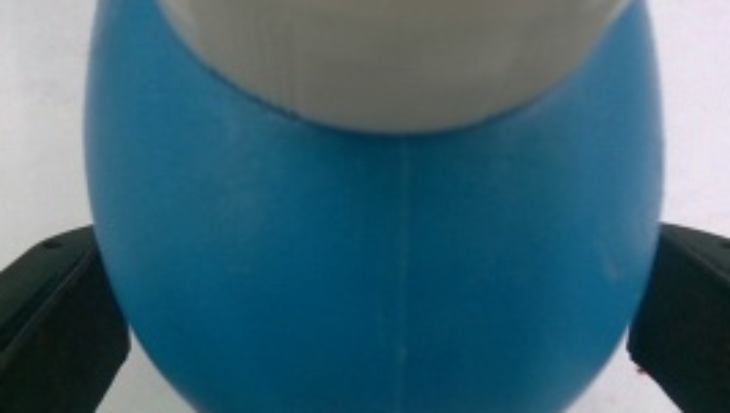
Q: what is the distance from camera to pixel (61,34) minus the distance to pixel (712,263)
Round it. Tell me briefly.
A: Relative to the camera, pixel (61,34) is deeper than pixel (712,263) by 16 cm.
Q: what is the distance from camera to pixel (671,190) minus the distance to pixel (181,140)
Round it. Tell me briefly.
A: Relative to the camera, pixel (671,190) is deeper than pixel (181,140) by 19 cm.
Q: what is the distance from camera to pixel (17,94) minus the distance to pixel (474,280)
Round it. Tell me briefly.
A: Relative to the camera, pixel (17,94) is deeper than pixel (474,280) by 19 cm.
